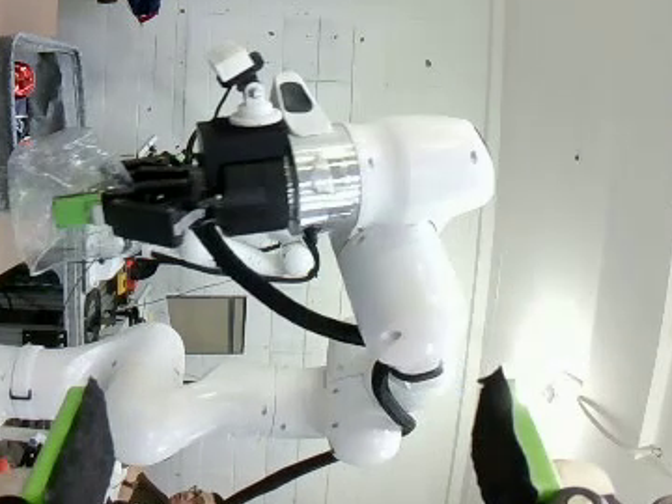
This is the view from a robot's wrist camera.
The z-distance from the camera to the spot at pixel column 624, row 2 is 8 ft.
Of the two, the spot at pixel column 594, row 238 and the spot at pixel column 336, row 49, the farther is the spot at pixel column 336, row 49.
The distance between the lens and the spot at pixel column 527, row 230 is 11 ft.
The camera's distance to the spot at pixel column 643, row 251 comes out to 8 ft.
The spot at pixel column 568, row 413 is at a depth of 9 ft.
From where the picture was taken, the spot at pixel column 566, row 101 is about 10 ft away.
